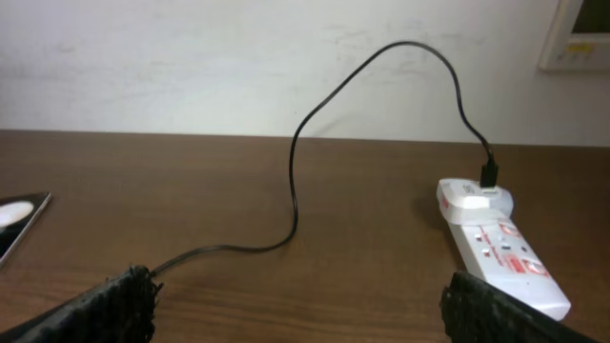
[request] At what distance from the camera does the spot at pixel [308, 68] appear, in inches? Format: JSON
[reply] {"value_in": 22.3}
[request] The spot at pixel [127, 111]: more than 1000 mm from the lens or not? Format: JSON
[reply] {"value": false}
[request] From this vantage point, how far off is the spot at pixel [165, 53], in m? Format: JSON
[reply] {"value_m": 0.578}
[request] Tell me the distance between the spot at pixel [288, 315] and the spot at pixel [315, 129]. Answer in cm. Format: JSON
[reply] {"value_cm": 40.5}
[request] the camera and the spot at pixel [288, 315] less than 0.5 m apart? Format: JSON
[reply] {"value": true}
